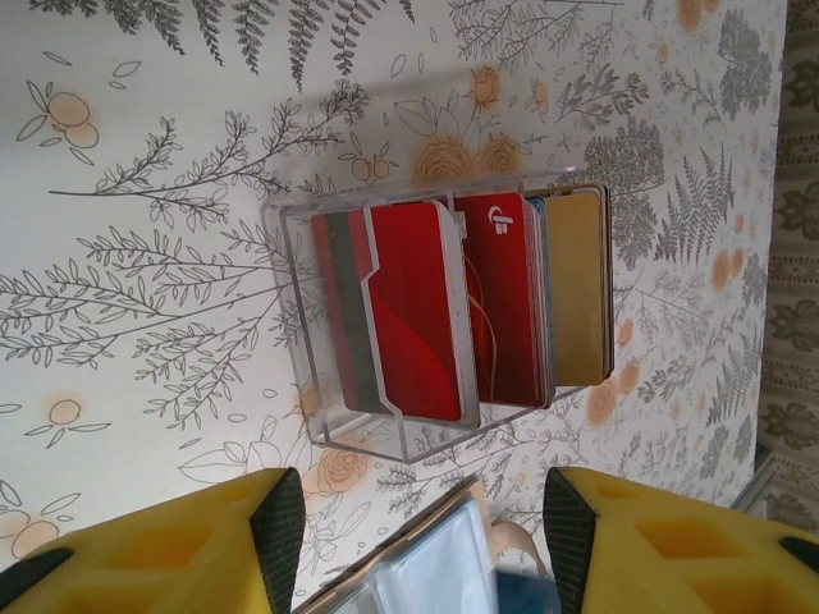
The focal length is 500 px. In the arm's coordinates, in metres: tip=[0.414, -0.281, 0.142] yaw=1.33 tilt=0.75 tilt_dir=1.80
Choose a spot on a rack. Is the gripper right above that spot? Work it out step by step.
Rack: pixel (297, 333)
Going straight down, the gripper lands at: (213, 367)
Offset right in the image: about 0.035 m
Offset up in the image: about 0.009 m
Image right, in the arm's axes = (cos(yaw), sin(yaw)) = (cos(1.33), sin(1.33)) = (0.238, 0.971)
Image up, in the arm's axes = (-sin(yaw), cos(yaw)) = (-0.971, 0.238)
Move = offset right * image right + offset up * image up = 0.035 * (0.238, 0.971) + 0.009 * (-0.971, 0.238) = (0.000, 0.036) m
New position = tip + move = (0.414, -0.281) + (0.000, 0.036) = (0.414, -0.245) m
Distance to move = sqrt(0.000^2 + 0.036^2) = 0.036 m
Lined up (within 0.02 m)? 0.036 >= 0.02, so no
